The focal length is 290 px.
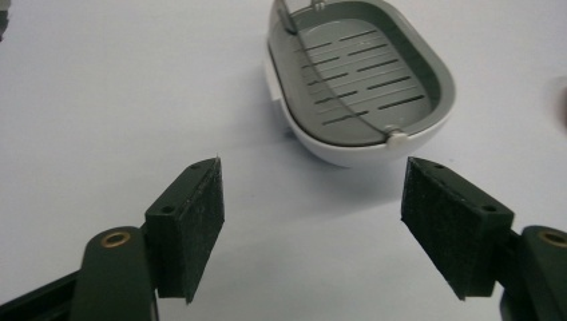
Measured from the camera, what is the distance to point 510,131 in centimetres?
21.2

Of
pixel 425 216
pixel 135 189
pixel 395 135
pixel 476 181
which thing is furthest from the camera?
pixel 476 181

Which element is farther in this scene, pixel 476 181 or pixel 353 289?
pixel 476 181

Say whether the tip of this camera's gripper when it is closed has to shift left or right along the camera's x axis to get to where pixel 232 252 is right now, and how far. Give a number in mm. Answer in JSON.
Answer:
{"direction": "left", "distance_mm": 35}

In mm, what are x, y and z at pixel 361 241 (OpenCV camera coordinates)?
(41, 43, 153)

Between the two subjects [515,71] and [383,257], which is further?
[515,71]

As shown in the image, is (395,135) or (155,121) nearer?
(395,135)

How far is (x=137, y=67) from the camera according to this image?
0.215 metres

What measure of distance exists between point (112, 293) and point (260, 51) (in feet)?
0.729

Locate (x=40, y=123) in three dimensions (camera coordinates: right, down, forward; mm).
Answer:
(-150, -23, 178)

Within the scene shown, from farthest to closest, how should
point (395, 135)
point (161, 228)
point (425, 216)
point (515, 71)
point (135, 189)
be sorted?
point (515, 71) → point (135, 189) → point (395, 135) → point (425, 216) → point (161, 228)

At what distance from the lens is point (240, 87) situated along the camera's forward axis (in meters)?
0.213

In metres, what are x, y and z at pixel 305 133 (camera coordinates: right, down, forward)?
(0.011, -0.014, 0.144)

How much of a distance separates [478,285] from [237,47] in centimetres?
22.9

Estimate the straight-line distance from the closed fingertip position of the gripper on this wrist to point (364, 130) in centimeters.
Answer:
4.3

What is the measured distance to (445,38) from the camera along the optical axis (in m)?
0.282

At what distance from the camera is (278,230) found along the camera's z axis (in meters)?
0.152

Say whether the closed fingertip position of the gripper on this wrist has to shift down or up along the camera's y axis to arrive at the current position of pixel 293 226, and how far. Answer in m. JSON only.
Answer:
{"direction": "down", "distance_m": 0.028}

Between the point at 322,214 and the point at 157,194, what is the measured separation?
9.1cm

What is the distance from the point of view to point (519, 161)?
196 millimetres

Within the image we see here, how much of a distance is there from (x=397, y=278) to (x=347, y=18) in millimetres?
174

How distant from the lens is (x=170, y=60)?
0.223 m

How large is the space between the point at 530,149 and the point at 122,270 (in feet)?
0.837

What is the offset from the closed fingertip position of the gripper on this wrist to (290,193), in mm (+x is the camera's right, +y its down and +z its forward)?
(-5, 11, 53)

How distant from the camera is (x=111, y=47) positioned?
0.226 m

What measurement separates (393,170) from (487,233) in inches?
4.67

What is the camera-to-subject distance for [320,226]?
0.511ft
